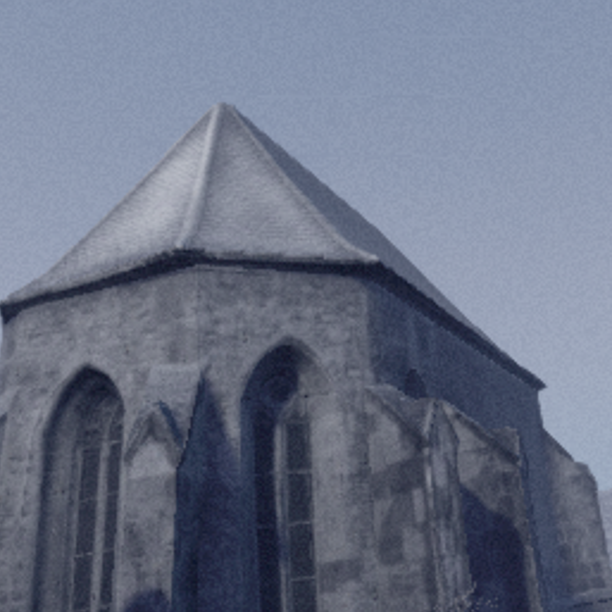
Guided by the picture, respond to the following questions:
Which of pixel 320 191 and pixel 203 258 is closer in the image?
pixel 203 258

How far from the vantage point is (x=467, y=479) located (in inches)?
504

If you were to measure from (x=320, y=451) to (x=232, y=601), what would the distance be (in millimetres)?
2093

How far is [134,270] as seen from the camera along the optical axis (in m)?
11.1

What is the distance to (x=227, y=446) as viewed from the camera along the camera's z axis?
33.6 feet

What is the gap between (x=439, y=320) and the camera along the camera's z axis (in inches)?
550

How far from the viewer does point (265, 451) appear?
10878 millimetres

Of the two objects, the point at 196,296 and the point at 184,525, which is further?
the point at 196,296

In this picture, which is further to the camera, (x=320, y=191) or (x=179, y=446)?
(x=320, y=191)

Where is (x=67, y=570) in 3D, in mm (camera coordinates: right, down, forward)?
(-2738, 3152, 10863)

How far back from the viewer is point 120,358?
432 inches

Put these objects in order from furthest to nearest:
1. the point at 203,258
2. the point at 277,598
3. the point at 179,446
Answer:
the point at 203,258
the point at 277,598
the point at 179,446

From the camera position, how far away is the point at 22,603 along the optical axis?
10590mm

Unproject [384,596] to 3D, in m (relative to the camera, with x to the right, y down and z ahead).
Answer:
(1.08, 3.58, 10.11)

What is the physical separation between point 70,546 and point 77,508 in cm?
45

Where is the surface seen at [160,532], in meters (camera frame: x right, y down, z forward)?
(-1.37, 2.27, 8.82)

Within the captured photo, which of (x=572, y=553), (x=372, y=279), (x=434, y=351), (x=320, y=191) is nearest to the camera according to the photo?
(x=372, y=279)

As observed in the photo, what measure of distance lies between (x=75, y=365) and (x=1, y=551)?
2281mm

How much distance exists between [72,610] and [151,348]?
3.20 meters

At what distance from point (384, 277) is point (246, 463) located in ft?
11.3

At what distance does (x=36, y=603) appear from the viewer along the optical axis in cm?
1064

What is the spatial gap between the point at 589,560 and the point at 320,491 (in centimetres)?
1067

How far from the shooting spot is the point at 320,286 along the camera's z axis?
11408 millimetres
